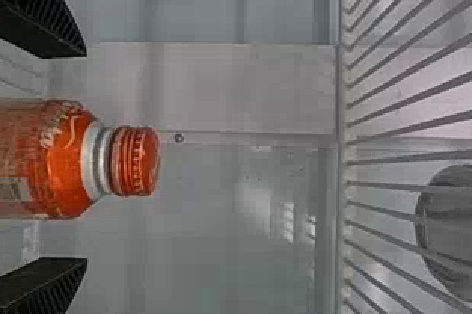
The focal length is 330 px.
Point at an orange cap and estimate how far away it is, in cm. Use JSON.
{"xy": [134, 162], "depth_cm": 15.8}
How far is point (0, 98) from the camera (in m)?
0.168
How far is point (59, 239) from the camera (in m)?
0.320
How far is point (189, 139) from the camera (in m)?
0.315
